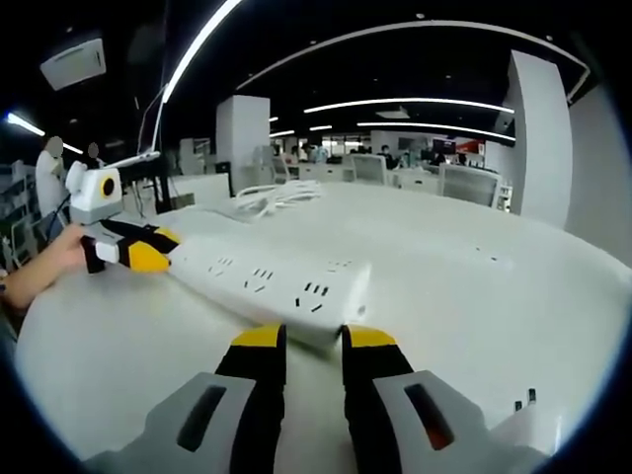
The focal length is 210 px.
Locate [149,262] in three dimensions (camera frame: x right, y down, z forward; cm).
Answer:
(-17.3, 2.6, 17.0)

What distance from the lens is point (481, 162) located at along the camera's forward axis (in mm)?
3581

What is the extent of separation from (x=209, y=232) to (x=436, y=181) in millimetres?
2104

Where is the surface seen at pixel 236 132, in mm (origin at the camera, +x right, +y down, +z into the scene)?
(-1661, -2240, 3881)

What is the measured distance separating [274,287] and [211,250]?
97mm

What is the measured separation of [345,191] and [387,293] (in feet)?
1.846

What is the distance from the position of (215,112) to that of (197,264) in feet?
18.613

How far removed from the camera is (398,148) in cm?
453.9

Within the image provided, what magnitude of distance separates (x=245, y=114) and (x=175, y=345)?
4928 mm

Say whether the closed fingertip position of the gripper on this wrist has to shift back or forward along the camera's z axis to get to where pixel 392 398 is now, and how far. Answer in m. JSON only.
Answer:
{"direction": "back", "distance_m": 0.079}

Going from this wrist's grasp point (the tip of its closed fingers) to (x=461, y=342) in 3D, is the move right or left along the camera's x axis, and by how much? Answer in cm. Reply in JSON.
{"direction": "right", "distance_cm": 9.8}

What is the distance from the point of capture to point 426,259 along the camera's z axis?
9.26 inches

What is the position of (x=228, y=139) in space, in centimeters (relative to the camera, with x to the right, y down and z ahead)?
(-185.9, -212.5, 394.5)

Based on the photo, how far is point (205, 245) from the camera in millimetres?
214

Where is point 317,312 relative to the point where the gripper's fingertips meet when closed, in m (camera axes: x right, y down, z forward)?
(-0.009, -0.006, 0.003)

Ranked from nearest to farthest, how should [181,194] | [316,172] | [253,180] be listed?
[181,194] < [316,172] < [253,180]

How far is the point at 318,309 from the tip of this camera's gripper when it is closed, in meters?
0.013

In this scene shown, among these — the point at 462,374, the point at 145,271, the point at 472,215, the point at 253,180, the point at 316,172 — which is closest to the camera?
the point at 462,374

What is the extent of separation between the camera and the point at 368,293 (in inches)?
7.09

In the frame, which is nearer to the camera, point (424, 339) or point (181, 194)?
point (424, 339)

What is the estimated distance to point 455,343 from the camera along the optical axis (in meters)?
0.113

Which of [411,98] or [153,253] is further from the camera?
[411,98]

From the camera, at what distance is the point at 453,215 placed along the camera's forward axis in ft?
1.401

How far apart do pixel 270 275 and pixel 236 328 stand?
0.173ft

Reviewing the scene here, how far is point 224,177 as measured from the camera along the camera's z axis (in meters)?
1.950

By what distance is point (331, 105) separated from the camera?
4.295 m

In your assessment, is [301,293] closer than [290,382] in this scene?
No
